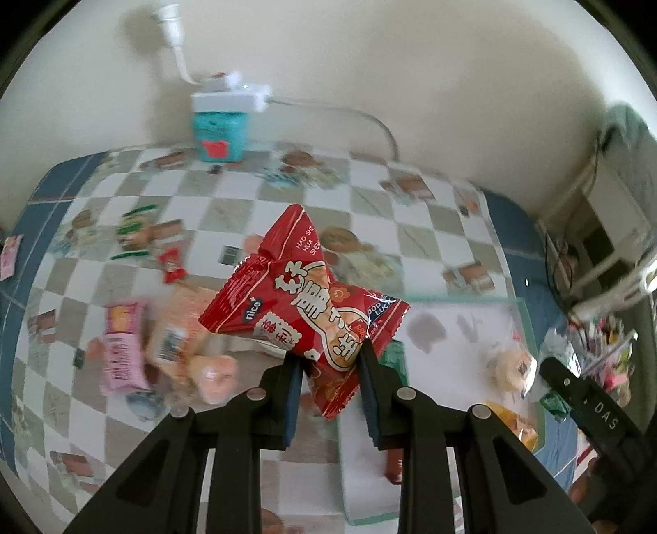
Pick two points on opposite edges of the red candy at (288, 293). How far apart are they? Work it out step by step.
True size ≈ 6.1 cm
Opposite edges: (244, 260), (360, 347)
Size in the image = √((360 - 244)² + (347 - 260)²) = 145 px
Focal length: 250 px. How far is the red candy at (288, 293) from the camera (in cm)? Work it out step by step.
Distance from the camera = focal length × true size / size in the image = 250 × 6.1 / 145 = 10.5 cm
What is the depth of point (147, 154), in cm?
34.1
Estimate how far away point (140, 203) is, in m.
0.29
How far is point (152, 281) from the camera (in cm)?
24.7
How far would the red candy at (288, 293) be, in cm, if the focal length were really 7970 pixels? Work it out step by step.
Distance from the camera = focal length × true size / size in the image = 7970 × 6.1 / 145 = 335.3 cm
